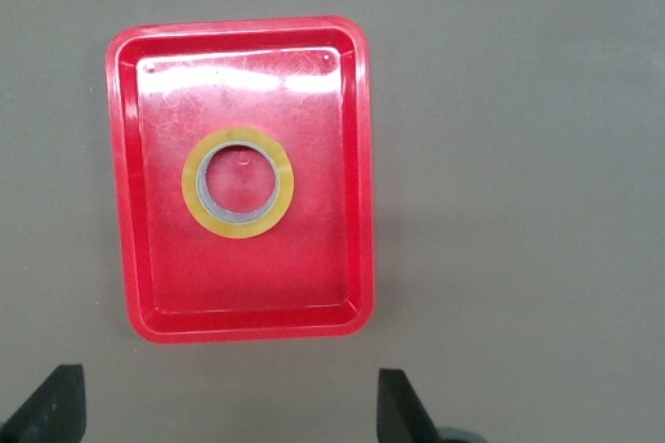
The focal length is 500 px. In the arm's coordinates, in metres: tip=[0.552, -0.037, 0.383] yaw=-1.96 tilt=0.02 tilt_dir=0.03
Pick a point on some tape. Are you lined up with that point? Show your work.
Tape: pixel (230, 223)
Spot straight below the gripper: (257, 226)
Offset right in the picture ≈ -0.028 m
Offset up in the picture ≈ 0.003 m
Picture right, in the arm's axes = (cos(yaw), sin(yaw)) = (cos(-1.96), sin(-1.96)) = (-0.379, -0.925)
Picture up, in the arm's axes = (-sin(yaw), cos(yaw)) = (0.925, -0.379)
Move = offset right * picture right + offset up * picture up = -0.028 * (-0.379, -0.925) + 0.003 * (0.925, -0.379) = (0.013, 0.025) m
New position = tip + move = (0.552, -0.037) + (0.013, 0.025) = (0.565, -0.012) m
Length of the move = sqrt(0.013^2 + 0.025^2) = 0.028 m
Lined up (within 0.02 m)? 0.028 >= 0.02, so no
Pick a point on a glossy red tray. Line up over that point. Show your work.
Glossy red tray: pixel (195, 88)
Spot straight below the gripper: (257, 226)
Offset right in the picture ≈ -0.067 m
Offset up in the picture ≈ 0.142 m
Picture right, in the arm's axes = (cos(yaw), sin(yaw)) = (cos(-1.96), sin(-1.96)) = (-0.379, -0.925)
Picture up, in the arm's axes = (-sin(yaw), cos(yaw)) = (0.925, -0.379)
Move = offset right * picture right + offset up * picture up = -0.067 * (-0.379, -0.925) + 0.142 * (0.925, -0.379) = (0.157, 0.008) m
New position = tip + move = (0.552, -0.037) + (0.157, 0.008) = (0.709, -0.029) m
Length of the move = sqrt(0.157^2 + 0.008^2) = 0.157 m
Lined up already (within 0.02 m)? 0.157 >= 0.02, so no
